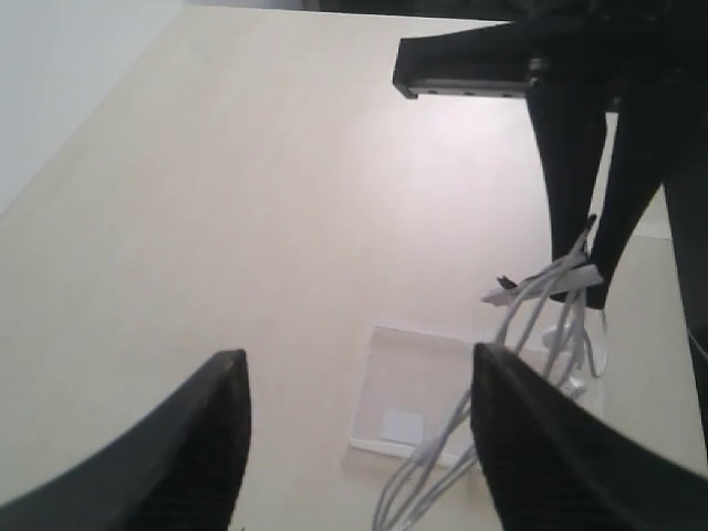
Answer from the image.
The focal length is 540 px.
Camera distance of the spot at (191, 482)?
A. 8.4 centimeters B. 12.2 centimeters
A

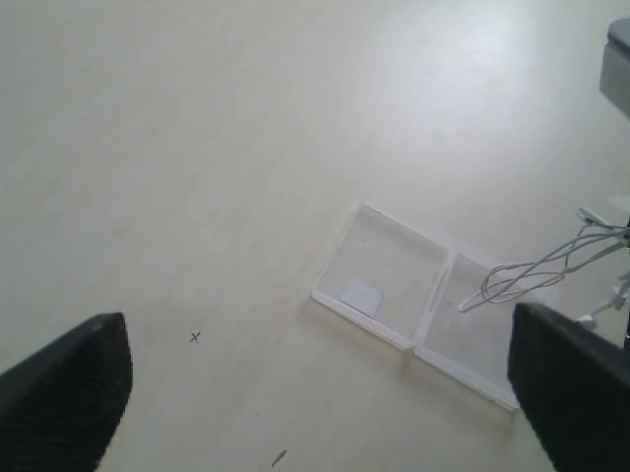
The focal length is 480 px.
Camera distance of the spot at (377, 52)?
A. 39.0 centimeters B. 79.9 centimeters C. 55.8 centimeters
C

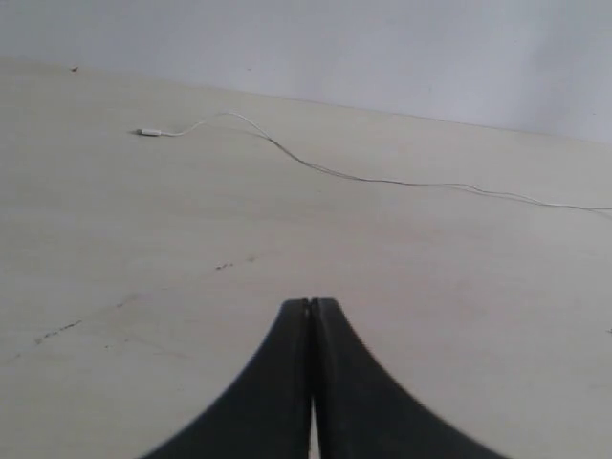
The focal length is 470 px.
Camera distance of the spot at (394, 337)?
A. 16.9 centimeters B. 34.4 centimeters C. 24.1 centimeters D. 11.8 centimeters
B

